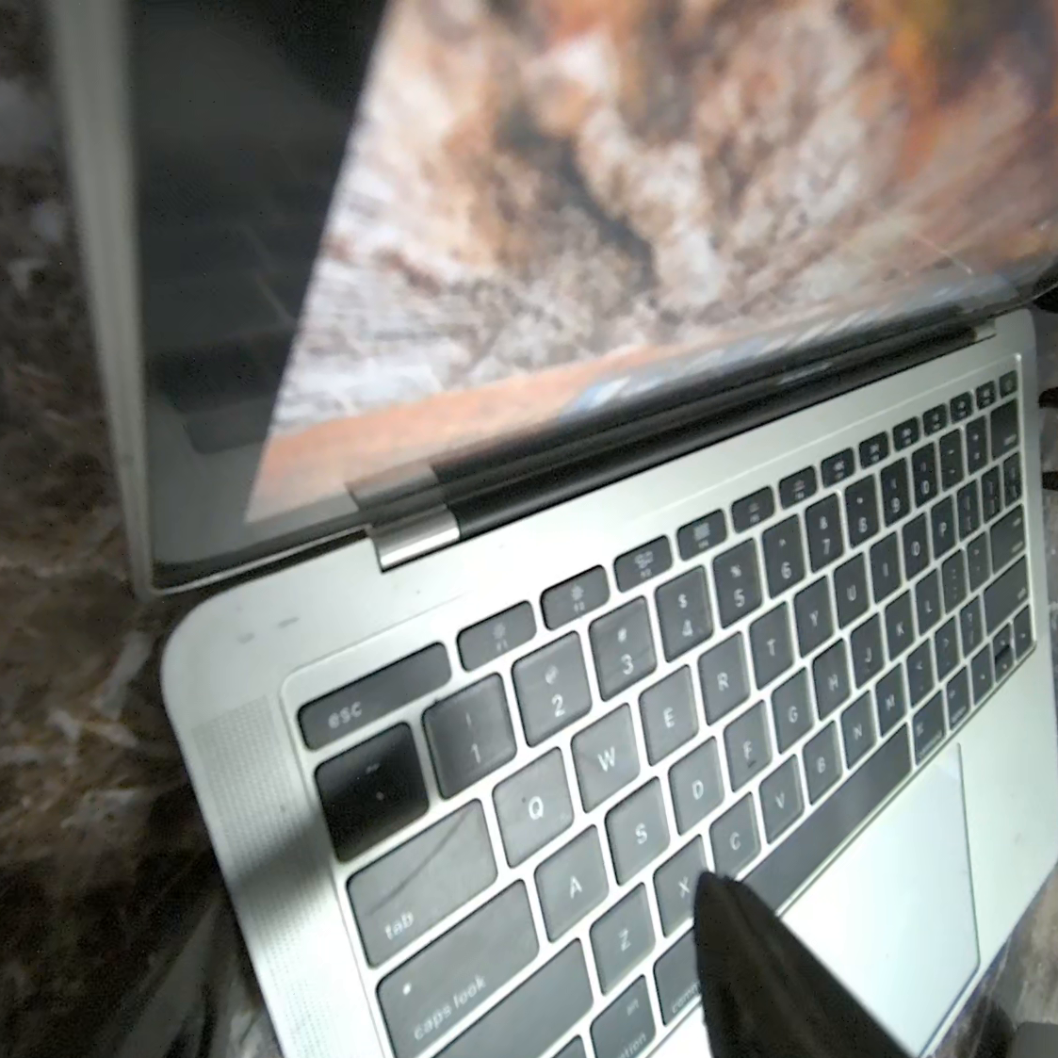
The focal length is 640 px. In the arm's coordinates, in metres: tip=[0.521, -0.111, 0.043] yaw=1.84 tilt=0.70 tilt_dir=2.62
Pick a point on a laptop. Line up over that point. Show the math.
Laptop: at (698, 575)
Where the gripper would land: (427, 870)
Offset right in the picture ≈ 0.067 m
Offset up in the picture ≈ 0.045 m
Picture right, in the arm's axes = (cos(yaw), sin(yaw)) = (cos(1.84), sin(1.84)) = (-0.266, 0.964)
Picture up, in the arm's axes = (-sin(yaw), cos(yaw)) = (-0.964, -0.266)
Move = offset right · picture right + offset up · picture up = 0.067 · (-0.266, 0.964) + 0.045 · (-0.964, -0.266) = (-0.061, 0.053) m
Goal = tip + move = (0.521, -0.111) + (-0.061, 0.053) = (0.460, -0.058) m
Length of the move = √((-0.061)² + 0.053²) = 0.081 m
Already lined up (within 0.02 m)? 0.081 ≥ 0.02, so no
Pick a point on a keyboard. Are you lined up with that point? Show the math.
Keyboard: at (679, 720)
Where the gripper would land: (427, 870)
Offset right in the picture ≈ 0.061 m
Offset up in the picture ≈ 0.015 m
Picture right, in the arm's axes = (cos(yaw), sin(yaw)) = (cos(1.84), sin(1.84)) = (-0.266, 0.964)
Picture up, in the arm's axes = (-sin(yaw), cos(yaw)) = (-0.964, -0.266)
Move = offset right · picture right + offset up · picture up = 0.061 · (-0.266, 0.964) + 0.015 · (-0.964, -0.266) = (-0.031, 0.055) m
Goal = tip + move = (0.521, -0.111) + (-0.031, 0.055) = (0.490, -0.056) m
Length of the move = √((-0.031)² + 0.055²) = 0.063 m
Lined up (within 0.02 m)? 0.063 ≥ 0.02, so no
